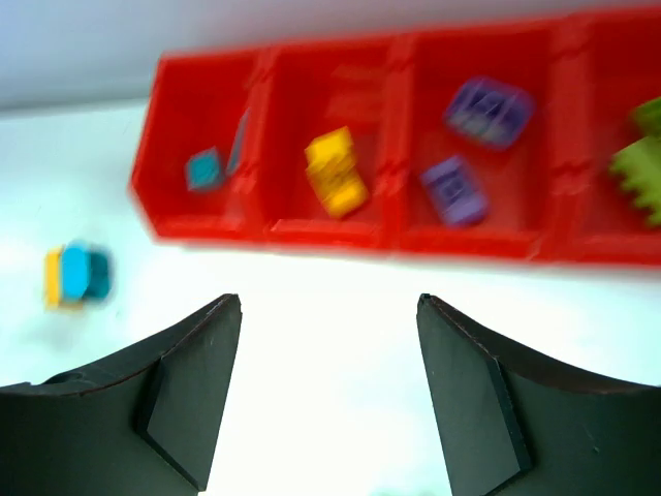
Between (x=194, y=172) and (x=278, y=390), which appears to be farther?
(x=194, y=172)

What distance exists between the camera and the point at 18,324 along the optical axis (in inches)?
18.72

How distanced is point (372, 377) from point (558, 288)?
168mm

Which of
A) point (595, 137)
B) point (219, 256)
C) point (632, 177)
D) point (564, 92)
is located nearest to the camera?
point (564, 92)

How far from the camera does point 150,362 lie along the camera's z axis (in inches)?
3.34

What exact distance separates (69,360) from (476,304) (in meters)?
0.427

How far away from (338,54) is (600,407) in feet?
1.175

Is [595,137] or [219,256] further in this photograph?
[219,256]

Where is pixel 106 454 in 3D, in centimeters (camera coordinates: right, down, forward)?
(-3.5, 3.3, 6.4)

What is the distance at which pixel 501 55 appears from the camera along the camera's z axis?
327mm

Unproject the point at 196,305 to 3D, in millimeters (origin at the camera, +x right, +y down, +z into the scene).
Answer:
(-132, 60, 414)

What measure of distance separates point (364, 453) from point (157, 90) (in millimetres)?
379

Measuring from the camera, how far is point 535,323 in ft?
1.057

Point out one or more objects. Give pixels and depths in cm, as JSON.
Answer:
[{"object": "yellow brick", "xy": [336, 171], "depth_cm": 36.1}, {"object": "teal brick", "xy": [202, 167], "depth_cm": 42.2}, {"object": "red tray", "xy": [402, 248], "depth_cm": 33.3}]

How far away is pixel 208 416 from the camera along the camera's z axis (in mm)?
113

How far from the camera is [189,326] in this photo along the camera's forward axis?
0.110 m

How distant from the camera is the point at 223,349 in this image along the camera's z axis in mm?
130

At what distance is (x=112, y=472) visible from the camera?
67mm
